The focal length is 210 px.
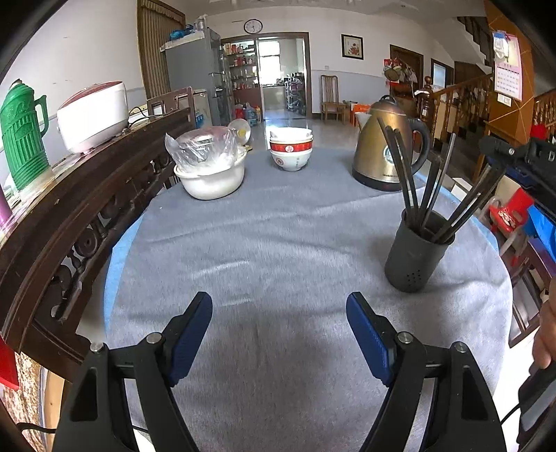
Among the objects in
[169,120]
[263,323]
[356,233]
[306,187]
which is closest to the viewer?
[263,323]

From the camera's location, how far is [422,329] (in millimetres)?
215

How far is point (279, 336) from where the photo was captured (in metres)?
0.235

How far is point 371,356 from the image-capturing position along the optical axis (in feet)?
0.243

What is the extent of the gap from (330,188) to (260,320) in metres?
0.354

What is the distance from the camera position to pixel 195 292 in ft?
0.948

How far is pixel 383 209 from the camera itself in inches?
16.20

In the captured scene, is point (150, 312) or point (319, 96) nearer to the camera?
point (150, 312)

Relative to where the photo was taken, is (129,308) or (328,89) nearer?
(129,308)

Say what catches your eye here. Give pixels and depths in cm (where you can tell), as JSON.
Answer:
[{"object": "dark holder", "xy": [417, 253], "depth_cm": 21.7}, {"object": "grey cloth", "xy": [278, 250], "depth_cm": 34.4}, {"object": "brass kettle", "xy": [386, 149]}, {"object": "white pot", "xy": [212, 181], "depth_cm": 43.7}]

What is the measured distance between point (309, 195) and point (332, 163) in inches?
8.59

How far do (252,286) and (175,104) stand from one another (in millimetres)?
1542

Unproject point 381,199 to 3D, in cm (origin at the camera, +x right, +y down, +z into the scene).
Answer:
(23.9, -8.9, 44.2)

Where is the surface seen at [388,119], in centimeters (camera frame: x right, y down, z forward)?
(24.9, -26.8, 37.8)

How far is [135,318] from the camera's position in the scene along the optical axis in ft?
0.816

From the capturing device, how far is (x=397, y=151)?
0.150 m

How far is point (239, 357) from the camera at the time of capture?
0.216 meters

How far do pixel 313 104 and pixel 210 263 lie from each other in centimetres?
457.0
